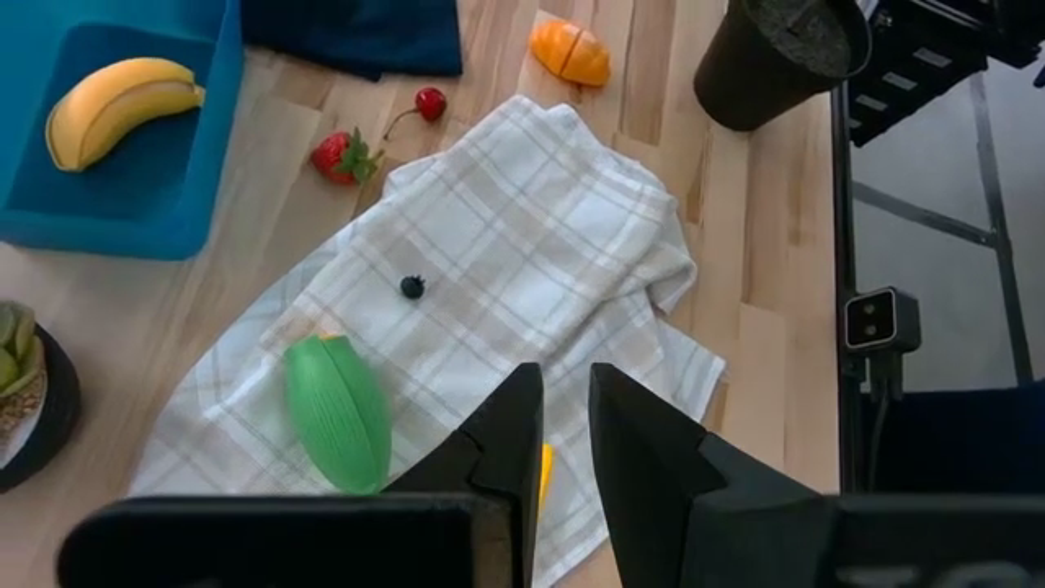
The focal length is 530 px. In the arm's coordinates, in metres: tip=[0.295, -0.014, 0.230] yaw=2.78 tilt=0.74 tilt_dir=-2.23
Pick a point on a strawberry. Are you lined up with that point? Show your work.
Strawberry: at (343, 160)
Spot straight below the gripper: (442, 461)
Offset right in the picture ≈ -0.079 m
Offset up in the picture ≈ 0.189 m
Picture right, in the arm's axes = (cos(yaw), sin(yaw)) = (cos(2.78), sin(2.78)) = (-0.935, 0.354)
Picture up, in the arm's axes = (-sin(yaw), cos(yaw)) = (-0.354, -0.935)
Move = offset right * picture right + offset up * picture up = -0.079 * (-0.935, 0.354) + 0.189 * (-0.354, -0.935) = (0.007, -0.205) m
Goal = tip + move = (0.295, -0.014) + (0.007, -0.205) = (0.302, -0.219) m
Distance to move = sqrt(0.007^2 + (-0.205)^2) = 0.205 m
Lined up (within 0.02 m)? 0.205 >= 0.02, so no
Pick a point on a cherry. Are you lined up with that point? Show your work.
Cherry: at (430, 100)
Spot straight below the gripper: (442, 461)
Offset right in the picture ≈ -0.026 m
Offset up in the picture ≈ 0.255 m
Picture right, in the arm's axes = (cos(yaw), sin(yaw)) = (cos(2.78), sin(2.78)) = (-0.935, 0.354)
Picture up, in the arm's axes = (-sin(yaw), cos(yaw)) = (-0.354, -0.935)
Move = offset right * picture right + offset up * picture up = -0.026 * (-0.935, 0.354) + 0.255 * (-0.354, -0.935) = (-0.066, -0.248) m
Goal = tip + move = (0.295, -0.014) + (-0.066, -0.248) = (0.229, -0.262) m
Distance to move = sqrt((-0.066)^2 + (-0.248)^2) = 0.257 m
Lined up (within 0.02 m)? 0.257 >= 0.02, so no
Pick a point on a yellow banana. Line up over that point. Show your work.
Yellow banana: at (139, 90)
Spot straight below the gripper: (442, 461)
Offset right in the picture ≈ -0.199 m
Offset up in the picture ≈ 0.208 m
Picture right, in the arm's axes = (cos(yaw), sin(yaw)) = (cos(2.78), sin(2.78)) = (-0.935, 0.354)
Picture up, in the arm's axes = (-sin(yaw), cos(yaw)) = (-0.354, -0.935)
Move = offset right * picture right + offset up * picture up = -0.199 * (-0.935, 0.354) + 0.208 * (-0.354, -0.935) = (0.112, -0.265) m
Goal = tip + move = (0.295, -0.014) + (0.112, -0.265) = (0.407, -0.279) m
Distance to move = sqrt(0.112^2 + (-0.265)^2) = 0.288 m
Already lined up (within 0.02 m)? 0.288 >= 0.02, so no
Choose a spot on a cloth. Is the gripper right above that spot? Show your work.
Cloth: at (371, 38)
Spot straight below the gripper: (442, 461)
Offset right in the picture ≈ -0.073 m
Offset up in the picture ≈ 0.306 m
Picture right, in the arm's axes = (cos(yaw), sin(yaw)) = (cos(2.78), sin(2.78)) = (-0.935, 0.354)
Picture up, in the arm's axes = (-sin(yaw), cos(yaw)) = (-0.354, -0.935)
Move = offset right * picture right + offset up * picture up = -0.073 * (-0.935, 0.354) + 0.306 * (-0.354, -0.935) = (-0.040, -0.312) m
Goal = tip + move = (0.295, -0.014) + (-0.040, -0.312) = (0.255, -0.326) m
Distance to move = sqrt((-0.040)^2 + (-0.312)^2) = 0.315 m
Lined up (within 0.02 m)? 0.315 >= 0.02, so no
